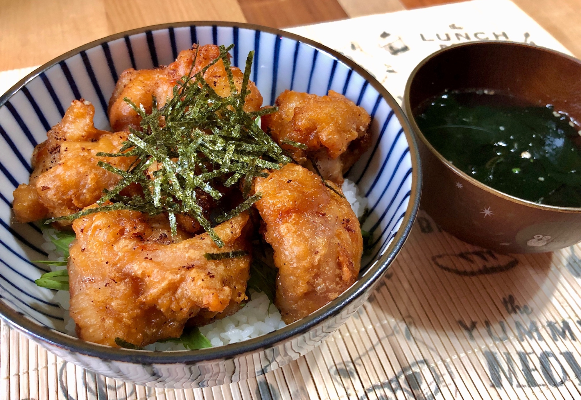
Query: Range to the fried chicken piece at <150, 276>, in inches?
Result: 7.2 in
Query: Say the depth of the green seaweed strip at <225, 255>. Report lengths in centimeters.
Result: 19.1 cm
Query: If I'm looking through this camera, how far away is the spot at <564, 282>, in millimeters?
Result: 255 mm
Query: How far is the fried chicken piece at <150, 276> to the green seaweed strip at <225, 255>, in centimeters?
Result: 2.7 cm
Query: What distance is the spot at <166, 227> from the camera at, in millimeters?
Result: 205 mm
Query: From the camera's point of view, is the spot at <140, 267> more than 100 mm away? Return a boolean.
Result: true
